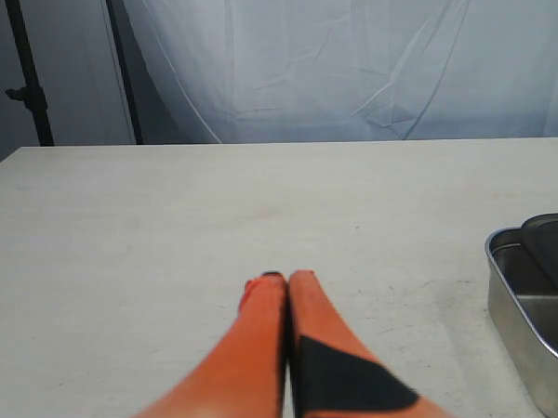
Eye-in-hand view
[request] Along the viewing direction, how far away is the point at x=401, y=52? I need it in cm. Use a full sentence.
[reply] The point at x=401, y=52 has a depth from the camera of 68.8 cm.
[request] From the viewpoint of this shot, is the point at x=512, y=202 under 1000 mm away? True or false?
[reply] true
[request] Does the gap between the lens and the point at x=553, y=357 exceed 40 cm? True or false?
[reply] false
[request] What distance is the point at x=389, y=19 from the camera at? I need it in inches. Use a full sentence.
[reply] The distance from the camera to the point at x=389, y=19 is 26.2 in.
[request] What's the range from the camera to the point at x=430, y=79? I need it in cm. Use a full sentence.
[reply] In camera coordinates, the point at x=430, y=79 has a depth of 70.9 cm.
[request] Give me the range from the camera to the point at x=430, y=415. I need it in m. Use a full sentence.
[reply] From the lens, the point at x=430, y=415 is about 0.062 m away.
